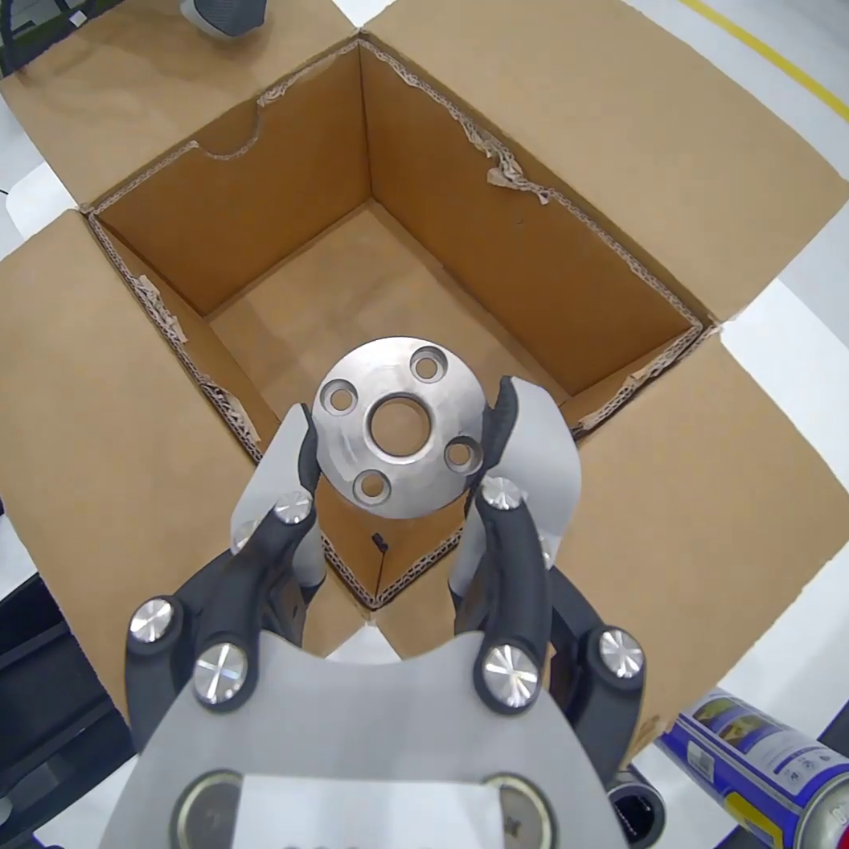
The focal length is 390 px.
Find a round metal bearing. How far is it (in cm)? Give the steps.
Location: (412, 478)
Edges: (398, 337), (398, 518)
Span in pixels = 518 - 337 = 181 px
Real span: about 5.3 cm
Depth = focal length * real span / span in pixels = 390 * 5.3 / 181 = 11.4 cm
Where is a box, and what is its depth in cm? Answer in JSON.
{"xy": [547, 193], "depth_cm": 22.2}
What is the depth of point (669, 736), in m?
0.25
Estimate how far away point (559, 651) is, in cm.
7.4
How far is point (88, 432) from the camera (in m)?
0.20
